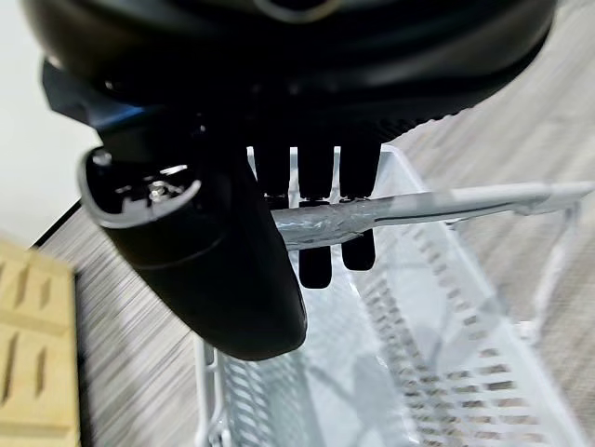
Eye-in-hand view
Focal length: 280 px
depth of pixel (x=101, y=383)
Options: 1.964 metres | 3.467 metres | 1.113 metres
1.113 metres
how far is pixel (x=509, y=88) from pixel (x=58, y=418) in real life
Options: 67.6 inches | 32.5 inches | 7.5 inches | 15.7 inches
67.6 inches
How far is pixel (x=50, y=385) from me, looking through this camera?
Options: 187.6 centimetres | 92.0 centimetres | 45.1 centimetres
92.0 centimetres
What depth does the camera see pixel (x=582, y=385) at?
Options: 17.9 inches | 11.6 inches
17.9 inches
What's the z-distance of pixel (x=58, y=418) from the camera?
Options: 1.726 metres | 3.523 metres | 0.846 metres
0.846 metres
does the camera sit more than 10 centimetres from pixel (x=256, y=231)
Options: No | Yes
No
